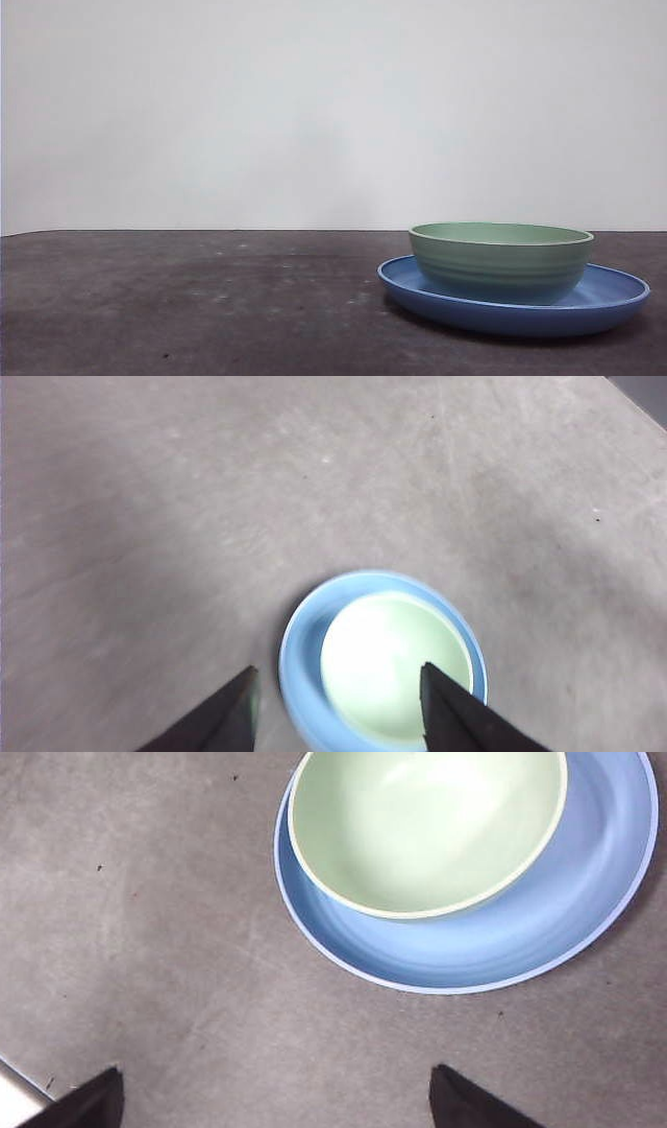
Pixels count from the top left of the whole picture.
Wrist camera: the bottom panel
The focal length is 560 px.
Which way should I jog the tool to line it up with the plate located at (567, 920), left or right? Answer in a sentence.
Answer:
The lateral correction needed for the plate located at (567, 920) is to the right.
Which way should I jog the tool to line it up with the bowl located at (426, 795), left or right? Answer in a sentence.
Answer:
The lateral correction needed for the bowl located at (426, 795) is to the right.
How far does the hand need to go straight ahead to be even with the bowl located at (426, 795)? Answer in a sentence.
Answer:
Along the gripper's pointing direction, the bowl located at (426, 795) lies ahead of the fingertips by 258 mm.
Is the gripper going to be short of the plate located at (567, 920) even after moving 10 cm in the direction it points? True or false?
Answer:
true
